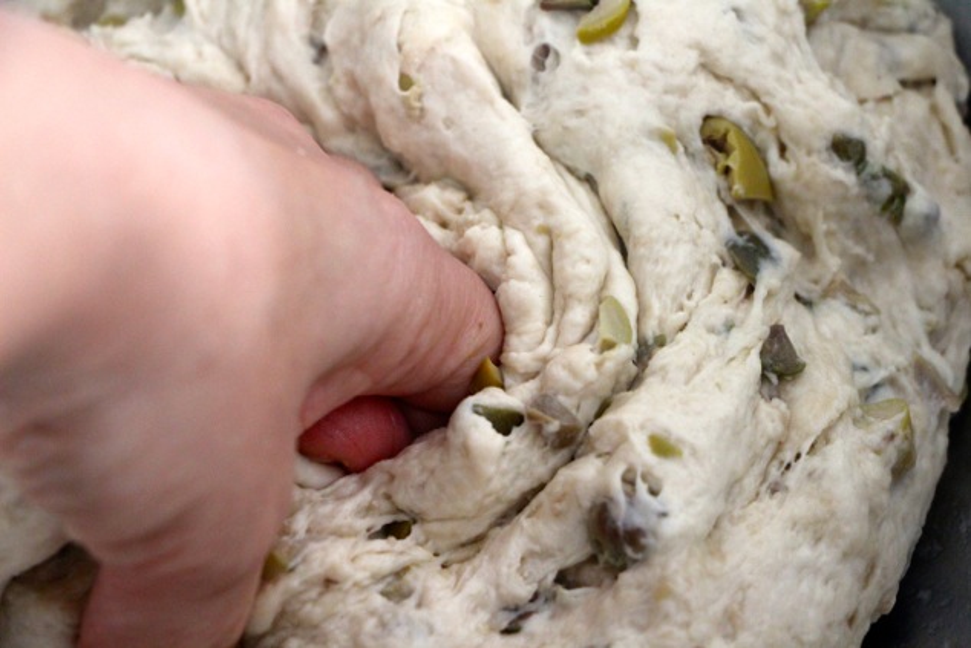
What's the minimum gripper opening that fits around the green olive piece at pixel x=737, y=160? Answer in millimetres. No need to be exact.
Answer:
8 mm.
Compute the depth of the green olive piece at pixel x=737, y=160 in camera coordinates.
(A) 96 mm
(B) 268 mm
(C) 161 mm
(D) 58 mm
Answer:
B
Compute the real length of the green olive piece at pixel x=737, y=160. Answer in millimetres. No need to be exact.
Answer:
18 mm.
